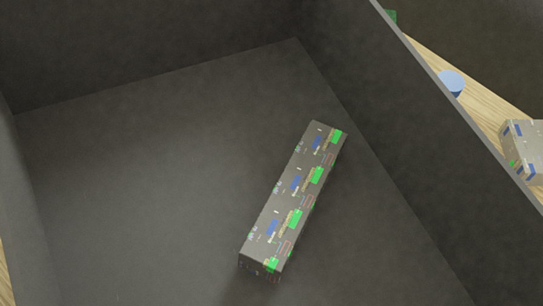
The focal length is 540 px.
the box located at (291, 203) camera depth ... 0.577 metres.
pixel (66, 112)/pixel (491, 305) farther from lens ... Pixel (66, 112).
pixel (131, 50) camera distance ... 0.654 metres.
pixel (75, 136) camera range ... 0.643 metres.
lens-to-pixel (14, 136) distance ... 0.598 metres.
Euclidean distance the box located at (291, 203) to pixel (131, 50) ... 0.272 metres.
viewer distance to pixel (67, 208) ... 0.591 metres.
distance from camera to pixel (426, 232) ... 0.611 metres.
